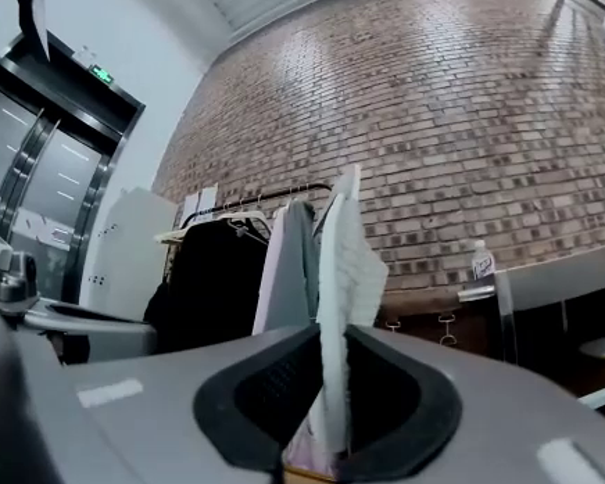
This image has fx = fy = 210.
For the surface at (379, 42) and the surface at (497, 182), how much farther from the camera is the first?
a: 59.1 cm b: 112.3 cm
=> a
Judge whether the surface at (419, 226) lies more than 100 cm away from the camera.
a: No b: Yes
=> a
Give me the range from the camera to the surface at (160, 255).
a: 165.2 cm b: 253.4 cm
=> a
